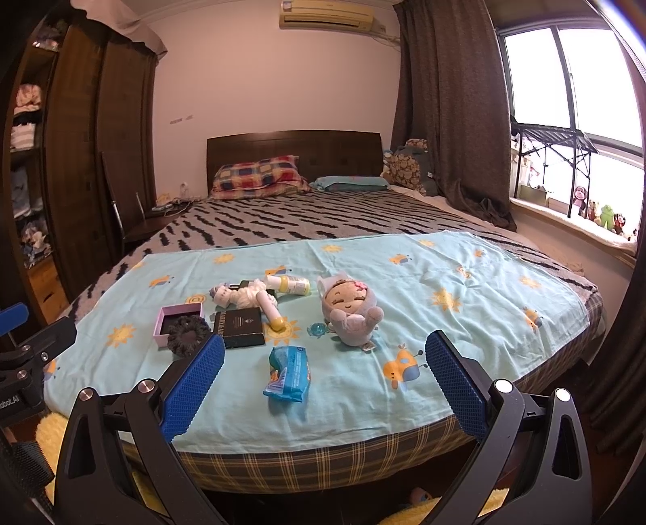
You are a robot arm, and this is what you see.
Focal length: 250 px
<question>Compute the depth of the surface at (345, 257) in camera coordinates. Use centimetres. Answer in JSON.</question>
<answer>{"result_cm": 58.1}</answer>
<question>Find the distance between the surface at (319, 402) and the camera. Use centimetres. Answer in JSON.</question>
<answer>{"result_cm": 23.5}</answer>
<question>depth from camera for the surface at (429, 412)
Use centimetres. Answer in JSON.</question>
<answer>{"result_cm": 22.5}</answer>
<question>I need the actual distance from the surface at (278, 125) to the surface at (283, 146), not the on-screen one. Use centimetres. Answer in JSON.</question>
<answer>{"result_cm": 19.8}</answer>
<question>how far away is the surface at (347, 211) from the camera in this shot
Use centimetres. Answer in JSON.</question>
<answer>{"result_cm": 110.6}</answer>
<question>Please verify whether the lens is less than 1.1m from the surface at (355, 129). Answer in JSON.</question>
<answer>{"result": false}</answer>
